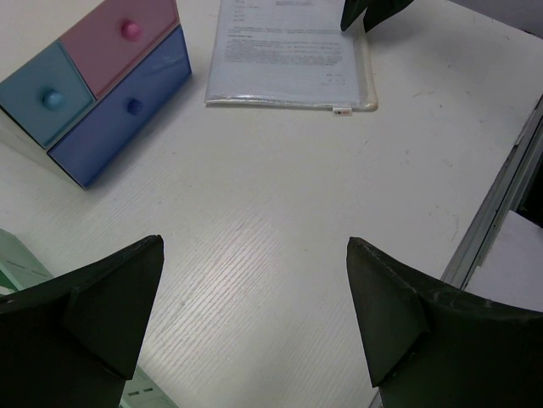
**Question:** Is distance camera to the spot at (105, 368) smaller than 20 cm?
**Answer:** yep

**Question:** Would you say the spot at (333, 308) sits under 80 cm away from the camera?
**Answer:** yep

**Question:** What's the distance from my viewpoint to the spot at (345, 54)?
**Answer:** approximately 50 cm

**Question:** Report the depth value at the spot at (479, 30).
**Answer:** approximately 53 cm

**Question:** Please report the distance between the lens and the spot at (484, 219).
**Answer:** approximately 39 cm

**Question:** between the spot at (64, 242) and the spot at (289, 131) which is further from camera
**Answer:** the spot at (289, 131)

